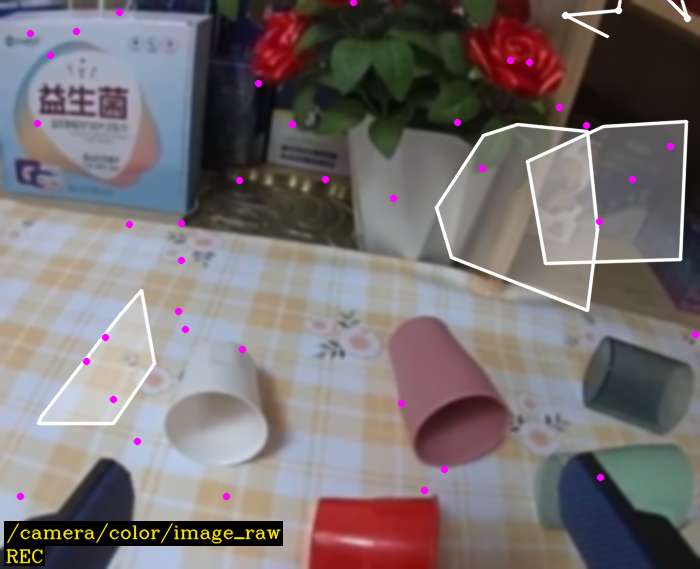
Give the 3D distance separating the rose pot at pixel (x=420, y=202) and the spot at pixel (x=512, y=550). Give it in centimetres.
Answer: About 32.6 cm
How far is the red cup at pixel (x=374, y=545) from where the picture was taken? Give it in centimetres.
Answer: About 24.8 cm
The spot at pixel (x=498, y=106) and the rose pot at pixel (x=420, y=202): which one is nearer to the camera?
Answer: The spot at pixel (x=498, y=106)
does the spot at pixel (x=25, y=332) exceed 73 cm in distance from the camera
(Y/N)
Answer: N
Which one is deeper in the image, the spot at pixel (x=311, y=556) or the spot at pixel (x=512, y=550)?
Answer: The spot at pixel (x=512, y=550)
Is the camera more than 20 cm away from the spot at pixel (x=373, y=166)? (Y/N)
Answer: Y
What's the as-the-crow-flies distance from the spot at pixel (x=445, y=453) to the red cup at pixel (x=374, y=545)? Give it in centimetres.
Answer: About 12.9 cm
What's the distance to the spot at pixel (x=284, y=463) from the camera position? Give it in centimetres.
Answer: About 33.8 cm
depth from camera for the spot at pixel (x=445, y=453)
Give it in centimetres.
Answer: About 36.4 cm
